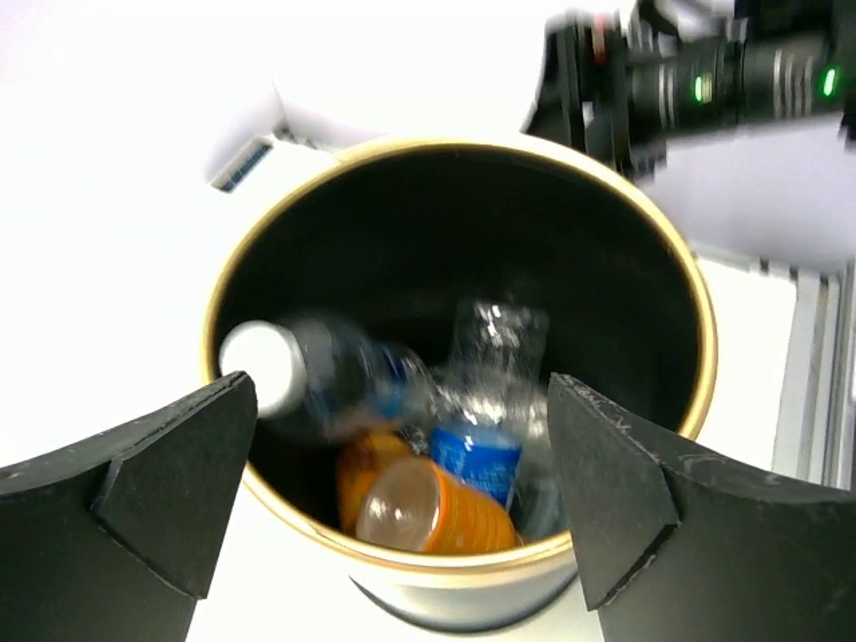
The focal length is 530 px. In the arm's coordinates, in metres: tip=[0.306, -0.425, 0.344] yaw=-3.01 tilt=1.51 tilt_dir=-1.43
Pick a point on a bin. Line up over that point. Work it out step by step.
Bin: at (417, 226)
Going straight down, the gripper lands at: (426, 519)
Gap right in the image ≈ -0.003 m
Gap up in the image ≈ 0.165 m
Image right, in the arm's axes = (cos(yaw), sin(yaw)) = (cos(-3.01), sin(-3.01)) = (-0.991, -0.131)
Image up, in the arm's axes = (-sin(yaw), cos(yaw)) = (0.131, -0.991)
Move = gap right × image right + gap up × image up = -0.003 × (-0.991, -0.131) + 0.165 × (0.131, -0.991) = (0.025, -0.163) m
New position = tip + move = (0.306, -0.425) + (0.025, -0.163) = (0.331, -0.588) m
Length of the move = √(0.025² + (-0.163)²) = 0.165 m
Lined up before moving (within 0.02 m)? 0.165 ≥ 0.02, so no
